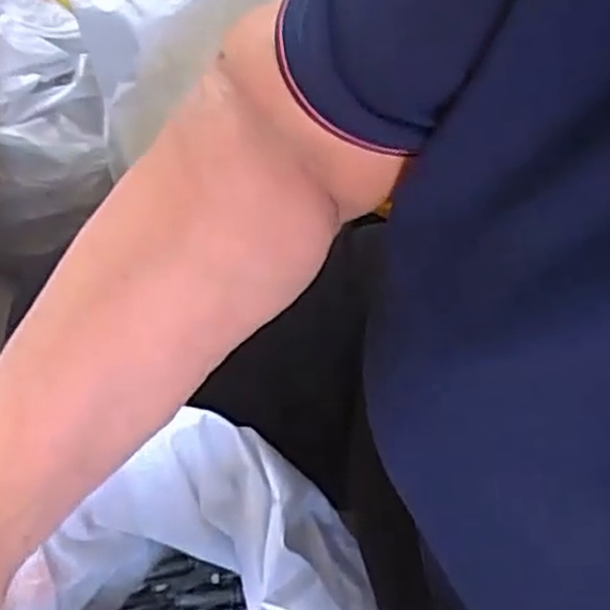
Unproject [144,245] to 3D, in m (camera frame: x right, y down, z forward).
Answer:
(-0.062, -0.024, 0.302)

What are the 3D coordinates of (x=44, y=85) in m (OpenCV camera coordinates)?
(-0.252, -0.213, 0.739)

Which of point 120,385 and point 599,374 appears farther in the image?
point 120,385

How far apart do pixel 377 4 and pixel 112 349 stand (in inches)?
6.39

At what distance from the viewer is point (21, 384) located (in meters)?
0.30

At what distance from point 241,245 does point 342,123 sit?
0.203ft

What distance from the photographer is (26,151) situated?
2.274 feet

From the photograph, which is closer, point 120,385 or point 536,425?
point 536,425

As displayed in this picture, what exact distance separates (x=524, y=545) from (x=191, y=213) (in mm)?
170

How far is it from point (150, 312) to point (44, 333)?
0.139 ft

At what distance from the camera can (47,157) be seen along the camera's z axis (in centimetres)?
70.2

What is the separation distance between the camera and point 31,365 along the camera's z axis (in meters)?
0.30

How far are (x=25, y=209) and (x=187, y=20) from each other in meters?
0.23

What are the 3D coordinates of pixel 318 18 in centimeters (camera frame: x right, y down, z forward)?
(0.5, -10.9, 28.7)

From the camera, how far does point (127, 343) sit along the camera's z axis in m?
0.30

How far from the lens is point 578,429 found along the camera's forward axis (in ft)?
0.83

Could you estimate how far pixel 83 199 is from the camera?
28.90 inches

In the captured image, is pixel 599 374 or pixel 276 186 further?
pixel 276 186

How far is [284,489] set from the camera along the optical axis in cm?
47.9

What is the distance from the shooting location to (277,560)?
472mm

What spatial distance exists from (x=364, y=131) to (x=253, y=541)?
11.60 inches
